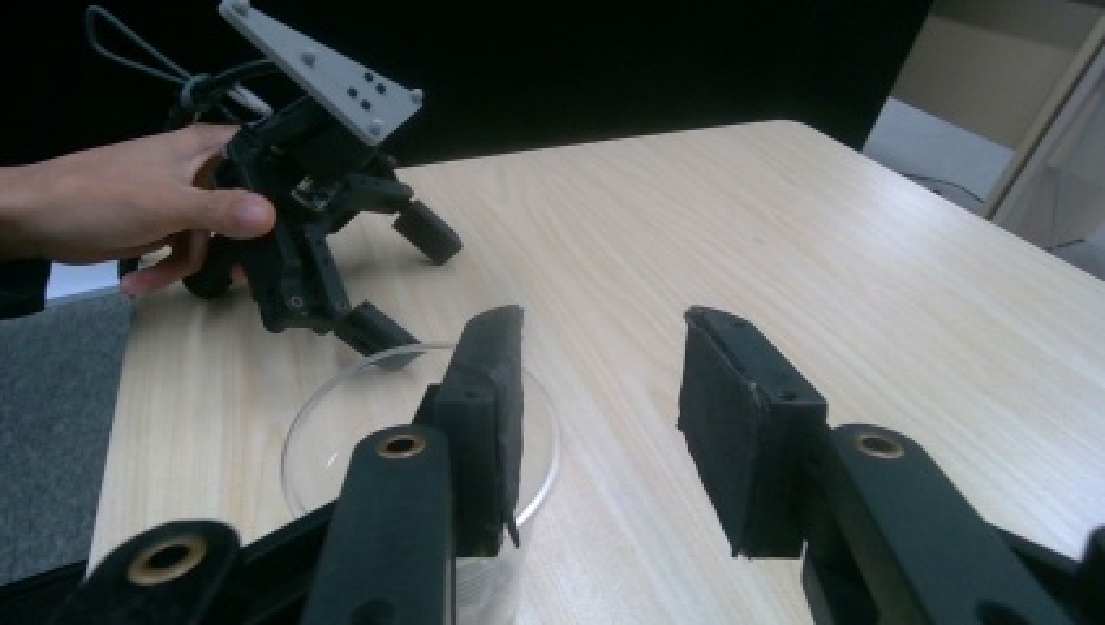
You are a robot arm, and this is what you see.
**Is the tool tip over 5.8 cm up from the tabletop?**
Yes.

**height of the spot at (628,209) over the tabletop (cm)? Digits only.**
0.0

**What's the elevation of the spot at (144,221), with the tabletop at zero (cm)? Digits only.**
7.4

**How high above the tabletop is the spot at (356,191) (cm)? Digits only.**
5.9

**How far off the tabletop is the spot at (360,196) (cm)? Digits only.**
5.6

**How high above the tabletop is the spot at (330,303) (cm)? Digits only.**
4.8

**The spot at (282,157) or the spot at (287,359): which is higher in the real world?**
spot at (282,157)

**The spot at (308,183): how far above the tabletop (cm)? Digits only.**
8.3

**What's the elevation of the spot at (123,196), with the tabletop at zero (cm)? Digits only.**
8.4

